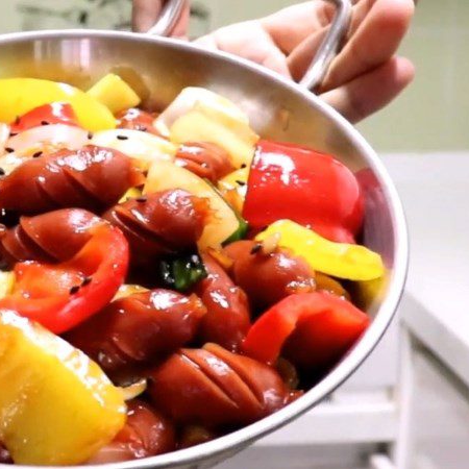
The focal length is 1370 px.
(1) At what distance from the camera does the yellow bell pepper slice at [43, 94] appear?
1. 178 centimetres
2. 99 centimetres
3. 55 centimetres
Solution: 3
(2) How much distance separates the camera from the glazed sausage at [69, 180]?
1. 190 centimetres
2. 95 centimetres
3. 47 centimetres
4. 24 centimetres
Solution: 3
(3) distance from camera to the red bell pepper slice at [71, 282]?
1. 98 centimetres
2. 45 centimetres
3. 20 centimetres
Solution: 2
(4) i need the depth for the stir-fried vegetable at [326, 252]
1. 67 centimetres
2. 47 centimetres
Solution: 2
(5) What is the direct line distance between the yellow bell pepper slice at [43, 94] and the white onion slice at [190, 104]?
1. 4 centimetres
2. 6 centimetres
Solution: 2
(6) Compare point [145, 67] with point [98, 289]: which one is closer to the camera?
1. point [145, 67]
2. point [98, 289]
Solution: 2
